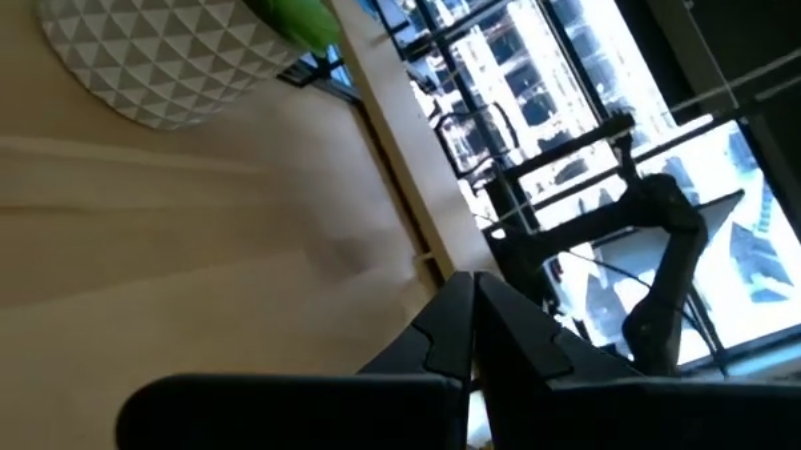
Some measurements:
Gripper needs to go left or right to reach the white triangle-patterned pot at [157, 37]?
left
How far forward, along the gripper's axis, is the white triangle-patterned pot from the tips of the jaws, in cm?
18.8 cm
